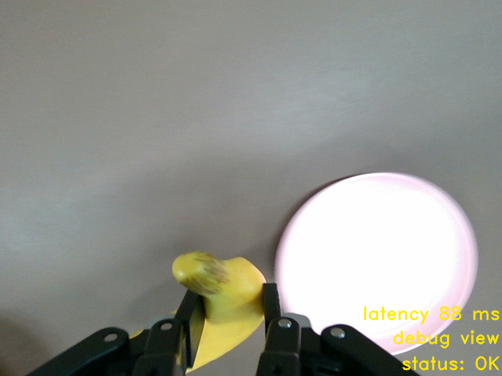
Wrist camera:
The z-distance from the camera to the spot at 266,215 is 13 inches.
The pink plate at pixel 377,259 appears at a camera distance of 13 inches.
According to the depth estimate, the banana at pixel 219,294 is 6 inches from the camera.
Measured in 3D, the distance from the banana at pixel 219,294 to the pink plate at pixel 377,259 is 9 inches.
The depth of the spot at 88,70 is 12 inches.
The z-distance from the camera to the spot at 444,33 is 12 inches.
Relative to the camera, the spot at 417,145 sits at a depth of 12 inches.
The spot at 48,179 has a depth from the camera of 13 inches.
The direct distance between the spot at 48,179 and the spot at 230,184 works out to 8 inches.
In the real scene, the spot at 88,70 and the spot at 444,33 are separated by 14 inches, point to point.
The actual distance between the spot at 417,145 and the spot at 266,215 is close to 7 inches.
